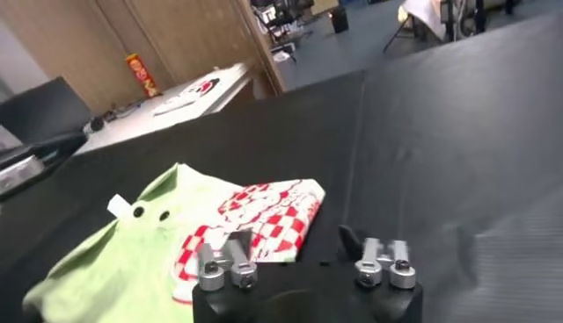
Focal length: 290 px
Distance from the surface at (351, 66) to the shirt at pixel (149, 254)? Don't use digits. Three thousand two hundred fourteen millimetres.
which of the shirt at pixel (149, 254) and the surface at (308, 62) does the camera see from farther away The surface at (308, 62).
Which is the closer of the two, the surface at (54, 89) or the surface at (17, 241)? The surface at (17, 241).
Please tell me the depth of the surface at (417, 93) as seen from the camera. Don't use digits. Three hundred ninety-seven millimetres.
Compute the depth of the surface at (106, 186) in camera coordinates. Don't use digits. Five hundred ninety-nine millimetres.
ok so the surface at (526, 170) and the surface at (351, 66), which one is further away from the camera in this shot The surface at (351, 66).
